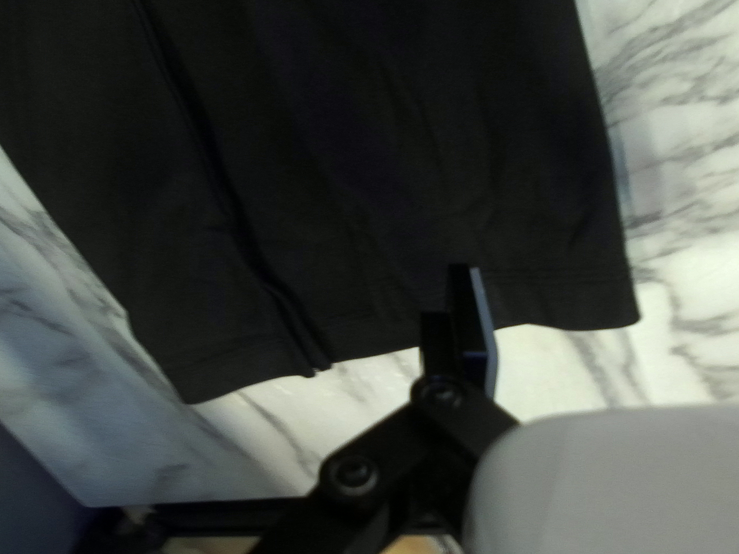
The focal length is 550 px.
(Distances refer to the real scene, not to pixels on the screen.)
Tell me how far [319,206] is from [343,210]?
10mm

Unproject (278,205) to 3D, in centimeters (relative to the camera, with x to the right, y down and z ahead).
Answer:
(-3.7, -3.0, 23.3)

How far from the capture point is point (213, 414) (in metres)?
0.348

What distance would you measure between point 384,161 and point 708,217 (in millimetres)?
116

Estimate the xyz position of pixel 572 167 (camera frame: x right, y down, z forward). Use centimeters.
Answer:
(6.9, -3.7, 18.4)

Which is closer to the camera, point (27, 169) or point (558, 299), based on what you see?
point (558, 299)

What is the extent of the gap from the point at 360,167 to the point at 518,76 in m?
0.066

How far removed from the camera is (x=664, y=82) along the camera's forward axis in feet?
0.555

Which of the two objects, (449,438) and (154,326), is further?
(154,326)

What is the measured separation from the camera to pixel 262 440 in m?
0.347

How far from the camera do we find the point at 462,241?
212mm

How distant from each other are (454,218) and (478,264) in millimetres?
21

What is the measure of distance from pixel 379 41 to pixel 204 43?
66 millimetres

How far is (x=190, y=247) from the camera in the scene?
25.5cm

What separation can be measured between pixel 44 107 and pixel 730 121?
26.1 cm

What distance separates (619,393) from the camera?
0.237 metres

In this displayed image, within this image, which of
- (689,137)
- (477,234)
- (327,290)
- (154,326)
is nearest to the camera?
(689,137)

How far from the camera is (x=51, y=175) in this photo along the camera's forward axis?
0.859ft

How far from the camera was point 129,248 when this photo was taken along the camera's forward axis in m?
0.267

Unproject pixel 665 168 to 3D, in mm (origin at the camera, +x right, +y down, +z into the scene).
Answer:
(100, -36, 182)

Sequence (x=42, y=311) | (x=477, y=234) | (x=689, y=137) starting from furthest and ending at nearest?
(x=42, y=311)
(x=477, y=234)
(x=689, y=137)

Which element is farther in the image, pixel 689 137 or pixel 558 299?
pixel 558 299

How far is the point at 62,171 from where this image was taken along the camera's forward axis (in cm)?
25.8
